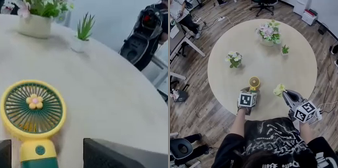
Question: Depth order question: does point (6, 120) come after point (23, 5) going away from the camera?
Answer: no

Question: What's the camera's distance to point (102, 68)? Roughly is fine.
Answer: 40 cm

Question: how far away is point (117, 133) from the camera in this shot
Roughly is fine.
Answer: 21 cm

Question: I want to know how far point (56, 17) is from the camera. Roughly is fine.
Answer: 34 cm

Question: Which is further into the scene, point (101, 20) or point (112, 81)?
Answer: point (101, 20)

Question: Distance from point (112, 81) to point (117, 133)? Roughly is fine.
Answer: 18 cm

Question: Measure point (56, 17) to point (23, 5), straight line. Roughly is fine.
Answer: 12 cm

